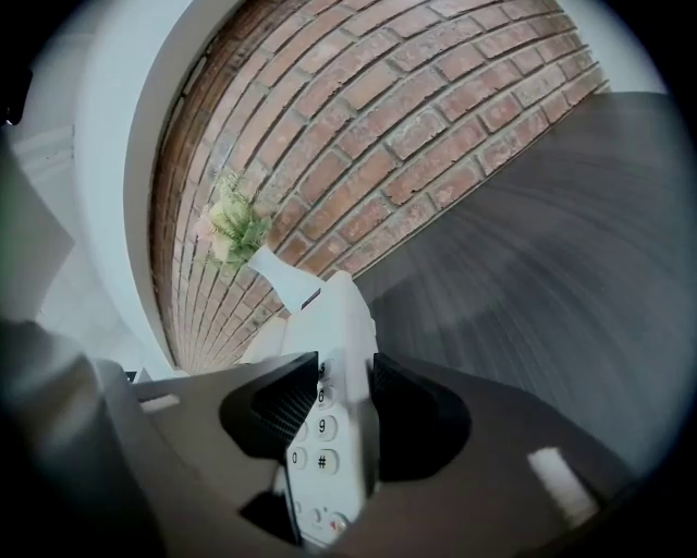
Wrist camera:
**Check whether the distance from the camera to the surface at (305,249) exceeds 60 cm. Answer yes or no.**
No.

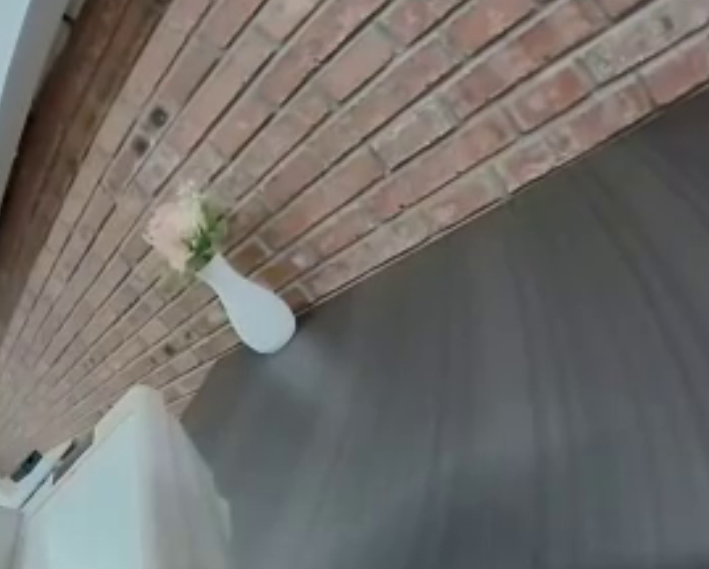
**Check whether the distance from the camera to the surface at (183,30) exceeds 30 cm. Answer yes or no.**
Yes.

